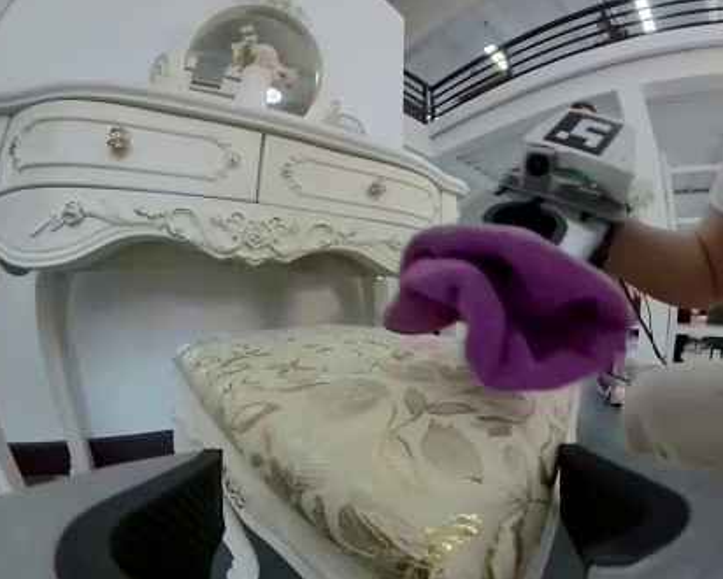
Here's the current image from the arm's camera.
Operator: how far between the spot at (350, 495) and the spot at (353, 378)
(Unit: mm)
Robot: 74 mm
Operator: Which one is more distant from the lens: the spot at (620, 228) or the spot at (379, 100)?
Robot: the spot at (379, 100)
Operator: I want to know how far the spot at (462, 128) is from the camera. (Unit: mm)
Robot: 2864 mm
